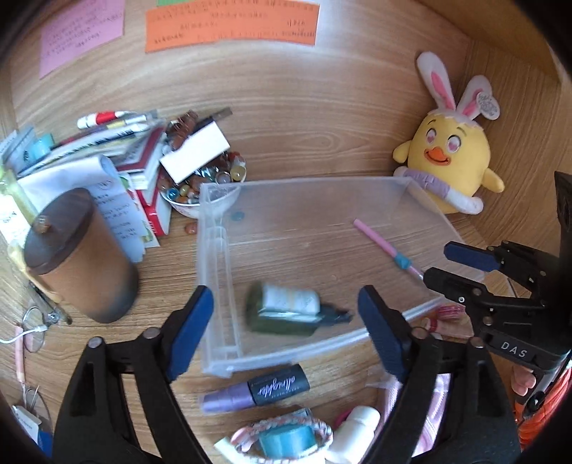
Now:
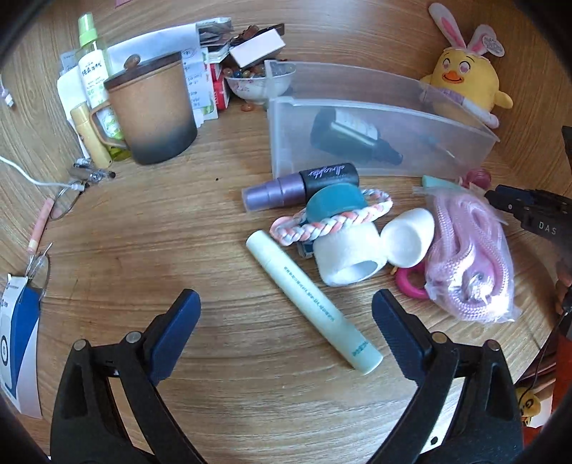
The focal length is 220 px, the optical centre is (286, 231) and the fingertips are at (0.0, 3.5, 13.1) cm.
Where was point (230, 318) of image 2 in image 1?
out of view
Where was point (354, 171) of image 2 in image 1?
[302, 374]
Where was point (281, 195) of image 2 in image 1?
[232, 406]
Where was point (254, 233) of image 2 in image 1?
[218, 442]
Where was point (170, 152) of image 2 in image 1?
[118, 315]
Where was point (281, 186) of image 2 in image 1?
[232, 398]
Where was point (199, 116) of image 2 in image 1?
[139, 246]
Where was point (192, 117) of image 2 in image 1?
[130, 266]
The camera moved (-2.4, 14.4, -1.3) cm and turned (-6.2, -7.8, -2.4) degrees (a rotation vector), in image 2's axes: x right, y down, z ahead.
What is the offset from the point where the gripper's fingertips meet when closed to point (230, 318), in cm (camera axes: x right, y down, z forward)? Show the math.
Match in image 1: out of view, so can't triangulate
Depth ≈ 11.8 cm
Right of the camera ≈ -3.2 cm
Down from the camera ≈ 5.0 cm
Offset = (right, down, depth) - fingertips = (-3.2, 5.0, 11.8) - (0.0, 3.5, 13.1) = (-3.2, 1.5, -1.3) cm
Is that point where the fingertips would close? maybe
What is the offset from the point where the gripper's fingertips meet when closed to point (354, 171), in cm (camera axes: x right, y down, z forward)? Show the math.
Match in image 1: (302, 374)
Lens distortion: too large to triangulate
Depth ≈ 16.0 cm
Right of the camera ≈ 5.3 cm
Down from the camera ≈ -4.7 cm
Offset = (right, down, depth) - fingertips = (5.3, -4.7, 16.0) - (0.0, 3.5, 13.1) = (5.3, -8.2, 2.9) cm
Is that point where the fingertips would close? no
